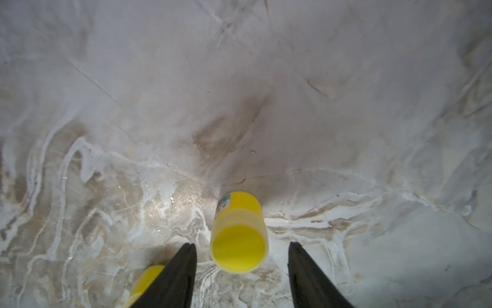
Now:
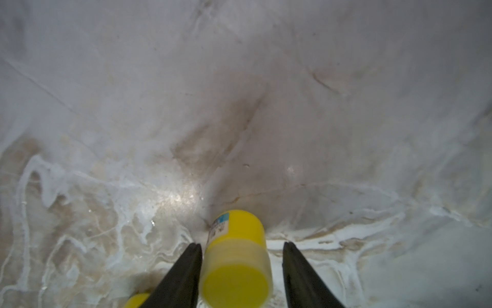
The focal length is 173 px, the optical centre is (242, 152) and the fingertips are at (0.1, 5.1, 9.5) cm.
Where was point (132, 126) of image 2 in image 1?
[163, 116]
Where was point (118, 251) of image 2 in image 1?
[139, 224]
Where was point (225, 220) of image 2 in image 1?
[227, 200]
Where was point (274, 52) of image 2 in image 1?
[277, 62]
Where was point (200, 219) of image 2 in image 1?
[212, 197]
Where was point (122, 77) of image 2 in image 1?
[158, 77]
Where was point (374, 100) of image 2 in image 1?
[355, 102]
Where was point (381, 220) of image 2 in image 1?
[362, 203]
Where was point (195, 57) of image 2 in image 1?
[217, 63]
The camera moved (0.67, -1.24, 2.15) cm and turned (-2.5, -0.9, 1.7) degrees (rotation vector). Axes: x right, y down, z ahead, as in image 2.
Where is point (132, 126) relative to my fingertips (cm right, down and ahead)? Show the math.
Match in image 1: (163, 116)
Lens distortion: small
Corrected for the turn = (163, 116) rotated by (2.5, 0.9, -1.7) degrees = (164, 111)
Disparity in x = 164 - 132 = 32 px
Pixels from centre = 164 - 242 = -78 px
Depth = (focal length * move right - pixels from centre * move ahead) / disparity = (173 * 0.67 - (-78) * 2.15) / 32 = (115.91 - (-167.7)) / 32 = 283.61 / 32 = 8.9 cm
Right of the camera = (x - centre x) * depth / focal length = (132 - 242) * 8.9 / 173 = -5.7 cm
Down from the camera = (y - centre y) * depth / focal length = (126 - 152) * 8.9 / 173 = -1.3 cm
From the fingertips = (right, down, depth) - fingertips = (-5.7, -1.3, 8.9) - (0.1, 5.1, 9.5) = (-5.8, -6.4, -0.6) cm
Between the fingers? no
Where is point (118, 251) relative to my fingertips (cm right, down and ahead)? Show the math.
Match in image 1: (139, 224)
Lens distortion: small
Corrected for the turn = (139, 224) rotated by (2.5, 0.9, -1.7) degrees = (146, 218)
Disparity in y = 218 - 251 = -33 px
Pixels from centre = 218 - 152 = 66 px
Depth = (focal length * move down - pixels from centre * move ahead) / disparity = (173 * (-1.24) - 66 * 2.15) / (-33) = (-214.52 - 141.9) / (-33) = -356.42 / (-33) = 10.8 cm
Right of the camera ~ -7.8 cm
Down from the camera ~ 5.8 cm
From the fingertips = (right, down, depth) - fingertips = (-7.8, 5.8, 10.8) - (0.1, 5.1, 9.5) = (-7.9, 0.7, 1.3) cm
Between the fingers? no
